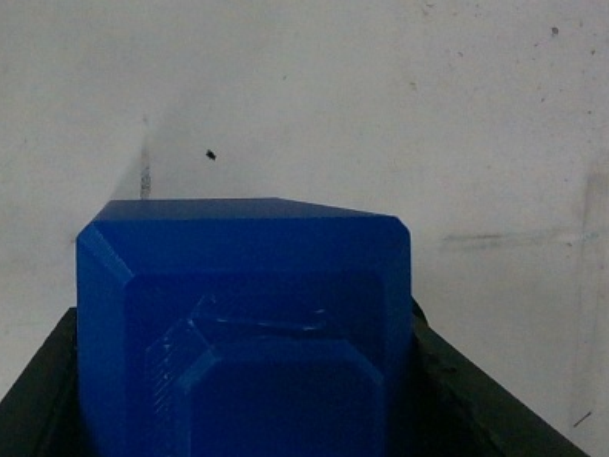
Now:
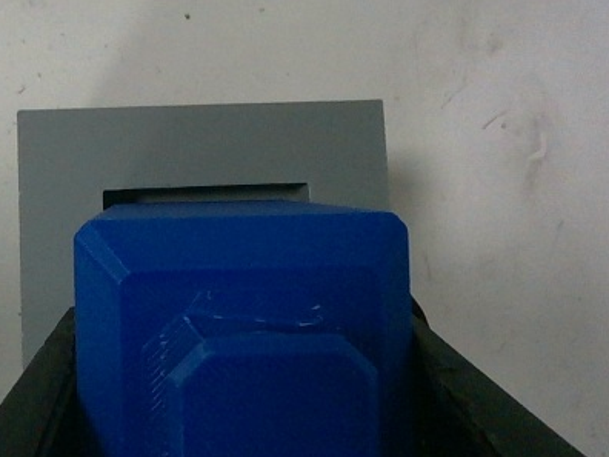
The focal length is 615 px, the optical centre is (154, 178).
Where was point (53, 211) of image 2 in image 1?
out of view
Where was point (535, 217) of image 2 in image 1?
out of view
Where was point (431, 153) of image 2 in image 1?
out of view
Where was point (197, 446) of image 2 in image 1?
on the gripper
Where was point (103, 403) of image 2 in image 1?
on the gripper
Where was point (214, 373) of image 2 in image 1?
on the gripper
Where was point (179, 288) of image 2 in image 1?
moved
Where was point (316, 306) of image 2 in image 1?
on the gripper
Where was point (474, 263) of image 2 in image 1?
out of view
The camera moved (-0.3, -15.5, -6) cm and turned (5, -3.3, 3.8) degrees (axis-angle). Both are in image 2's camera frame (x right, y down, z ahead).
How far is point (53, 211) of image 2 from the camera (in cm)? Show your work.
In image 1: out of view, so can't triangulate
Depth ≈ 14.5 cm
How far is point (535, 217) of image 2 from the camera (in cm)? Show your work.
In image 1: out of view, so can't triangulate
Depth ≈ 22.9 cm
